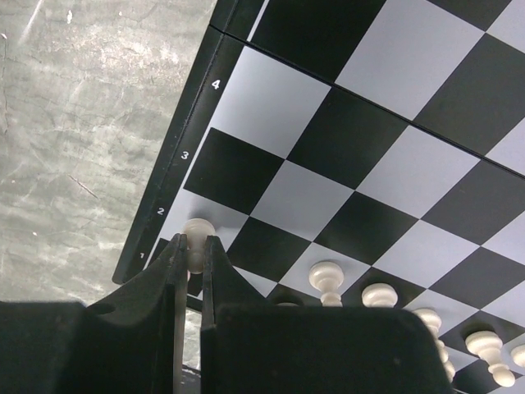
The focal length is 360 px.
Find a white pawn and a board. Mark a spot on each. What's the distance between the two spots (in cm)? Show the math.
White pawn: at (326, 275), depth ≈ 16.4 cm
Board: at (355, 153), depth ≈ 13.4 cm
Offset in the image plane ≈ 5.3 cm
Depth offset = 16.4 - 13.4 = 3.0 cm
Distance = √(offset in the image plane² + depth offset²) = √(5.3² + 3.0²) = 6.1 cm
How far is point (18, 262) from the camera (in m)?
0.220
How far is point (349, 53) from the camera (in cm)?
11.4
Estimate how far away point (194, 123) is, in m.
0.135
